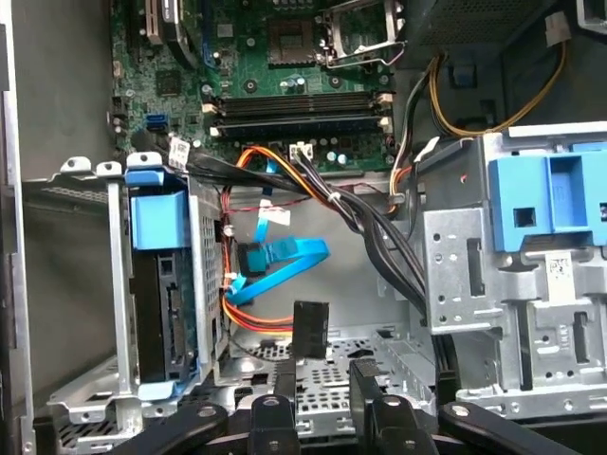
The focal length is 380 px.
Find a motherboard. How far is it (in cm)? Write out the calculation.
Location: (229, 76)
Edge pixels: (114, 88), (391, 88)
Size in the image = 391 - 114 = 277 px
Physical size: about 24.3 cm
Depth = focal length * physical size / size in the image = 380 * 24.3 / 277 = 33.3 cm
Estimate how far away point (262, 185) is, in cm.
27.6
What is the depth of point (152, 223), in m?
0.186
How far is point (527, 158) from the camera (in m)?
0.178
